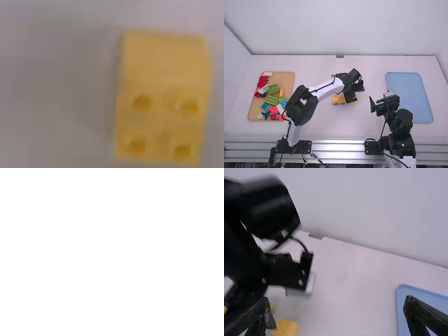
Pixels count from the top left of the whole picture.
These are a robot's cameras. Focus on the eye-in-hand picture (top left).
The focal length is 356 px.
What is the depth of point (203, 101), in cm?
13.4
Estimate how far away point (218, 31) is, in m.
0.153
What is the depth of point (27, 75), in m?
0.161
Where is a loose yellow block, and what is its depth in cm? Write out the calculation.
Position in the image: (162, 95)
Edges: (156, 162), (169, 33)
Size in pixels = √((169 - 156)² + (162 - 33)²) = 130 px
Physical size ≈ 5.3 cm
Distance from the camera = focal length · physical size / size in pixels = 356 · 5.3 / 130 = 14.5 cm
